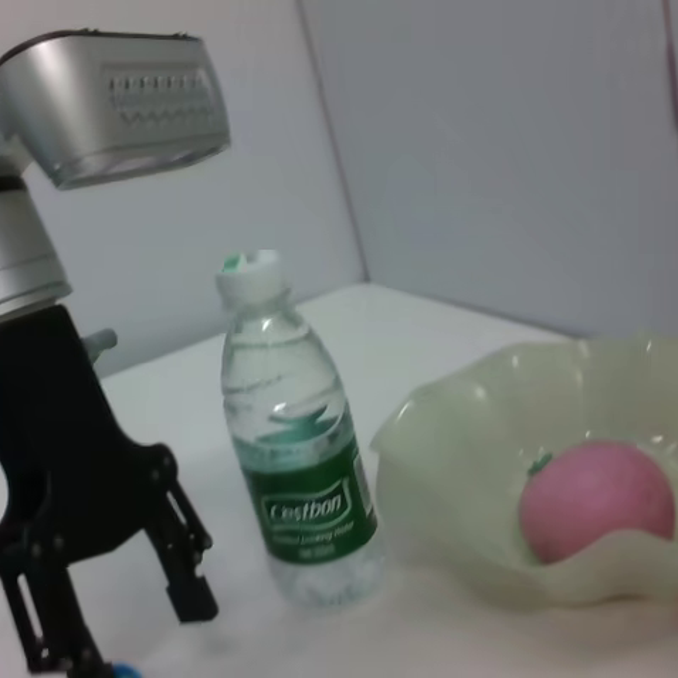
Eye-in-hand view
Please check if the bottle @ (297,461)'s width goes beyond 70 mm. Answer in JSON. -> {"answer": false}
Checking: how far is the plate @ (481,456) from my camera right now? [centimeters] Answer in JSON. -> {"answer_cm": 48.0}
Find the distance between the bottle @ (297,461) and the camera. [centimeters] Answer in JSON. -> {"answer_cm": 39.2}
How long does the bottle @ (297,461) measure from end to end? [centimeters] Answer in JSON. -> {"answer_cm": 17.5}
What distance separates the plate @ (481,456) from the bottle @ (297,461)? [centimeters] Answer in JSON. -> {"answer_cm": 14.1}
